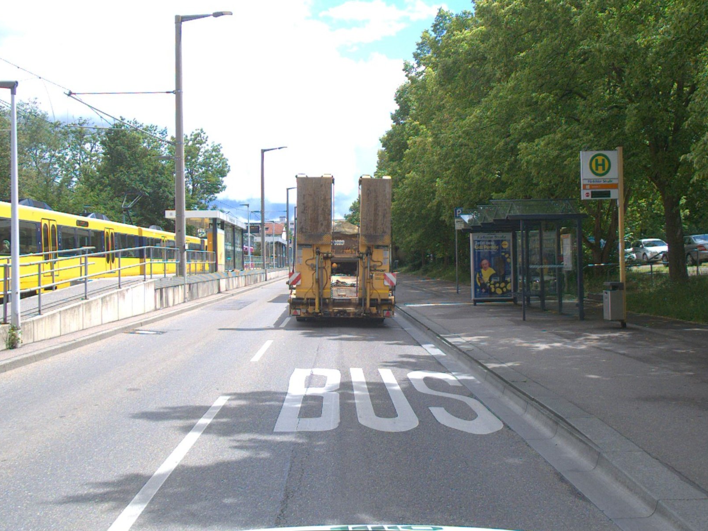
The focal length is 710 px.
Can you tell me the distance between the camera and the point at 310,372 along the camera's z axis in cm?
1021

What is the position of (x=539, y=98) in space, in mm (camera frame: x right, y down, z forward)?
(4949, -4267, 19094)

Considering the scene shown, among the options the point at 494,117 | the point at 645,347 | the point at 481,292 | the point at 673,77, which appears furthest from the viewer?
the point at 481,292

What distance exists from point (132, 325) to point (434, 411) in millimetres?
10302

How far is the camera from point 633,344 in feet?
36.8

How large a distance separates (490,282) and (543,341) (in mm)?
10263

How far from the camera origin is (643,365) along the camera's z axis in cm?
915

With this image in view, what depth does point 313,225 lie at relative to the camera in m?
16.4

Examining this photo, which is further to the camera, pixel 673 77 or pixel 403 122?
pixel 403 122

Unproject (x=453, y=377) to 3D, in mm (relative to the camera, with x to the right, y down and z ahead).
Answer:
(1360, 1466, 9810)

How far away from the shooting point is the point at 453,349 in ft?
40.2

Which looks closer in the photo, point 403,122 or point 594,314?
point 594,314

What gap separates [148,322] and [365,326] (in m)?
5.23

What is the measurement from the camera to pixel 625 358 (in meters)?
9.87

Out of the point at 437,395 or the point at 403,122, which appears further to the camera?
the point at 403,122

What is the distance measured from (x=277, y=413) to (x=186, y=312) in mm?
14851

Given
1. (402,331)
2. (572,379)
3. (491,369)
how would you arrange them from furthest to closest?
(402,331) > (491,369) > (572,379)

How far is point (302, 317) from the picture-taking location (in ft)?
54.8

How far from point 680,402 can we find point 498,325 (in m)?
8.37

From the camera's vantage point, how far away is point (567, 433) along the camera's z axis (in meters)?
6.32

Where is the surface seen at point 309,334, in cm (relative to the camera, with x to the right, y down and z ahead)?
(-96, 141, 1534)

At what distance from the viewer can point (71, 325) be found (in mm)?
13838

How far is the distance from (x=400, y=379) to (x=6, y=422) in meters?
4.81
